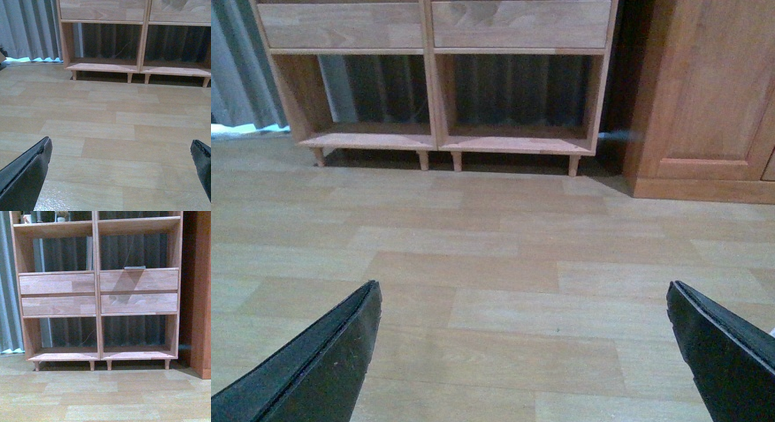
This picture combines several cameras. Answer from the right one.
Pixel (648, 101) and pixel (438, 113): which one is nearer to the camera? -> pixel (648, 101)
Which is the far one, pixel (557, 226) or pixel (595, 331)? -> pixel (557, 226)
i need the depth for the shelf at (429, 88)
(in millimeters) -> 1188
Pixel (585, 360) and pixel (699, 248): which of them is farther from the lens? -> pixel (699, 248)
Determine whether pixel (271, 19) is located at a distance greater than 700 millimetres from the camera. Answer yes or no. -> yes
